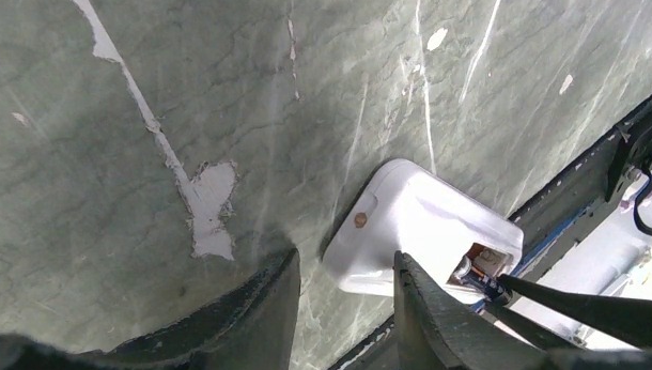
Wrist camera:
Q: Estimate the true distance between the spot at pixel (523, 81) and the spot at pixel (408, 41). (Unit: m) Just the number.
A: 0.076
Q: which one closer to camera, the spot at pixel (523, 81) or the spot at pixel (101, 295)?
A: spot at pixel (101, 295)
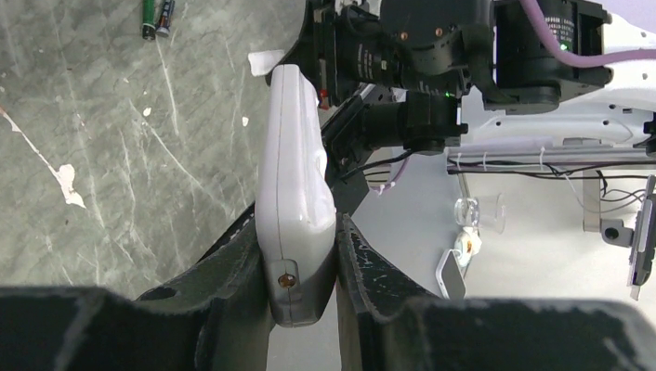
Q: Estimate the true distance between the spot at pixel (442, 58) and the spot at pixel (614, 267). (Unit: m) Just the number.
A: 0.926
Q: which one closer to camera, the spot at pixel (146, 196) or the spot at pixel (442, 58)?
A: spot at pixel (442, 58)
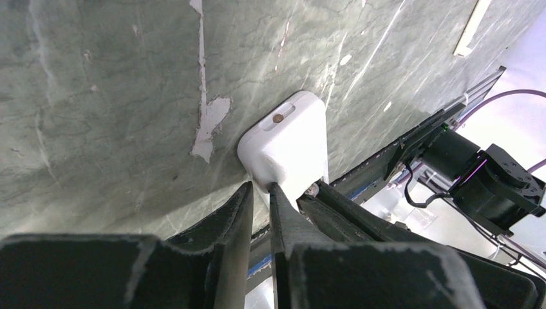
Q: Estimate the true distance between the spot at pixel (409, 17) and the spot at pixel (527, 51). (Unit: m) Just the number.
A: 0.535
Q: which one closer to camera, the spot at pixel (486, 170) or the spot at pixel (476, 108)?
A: spot at pixel (486, 170)
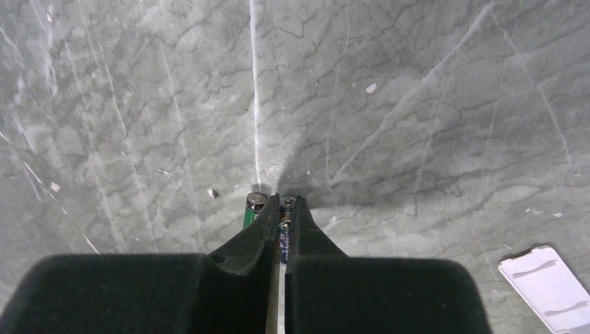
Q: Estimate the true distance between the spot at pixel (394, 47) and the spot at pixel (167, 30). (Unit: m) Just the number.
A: 0.094
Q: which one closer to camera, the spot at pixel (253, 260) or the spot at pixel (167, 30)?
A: spot at pixel (253, 260)
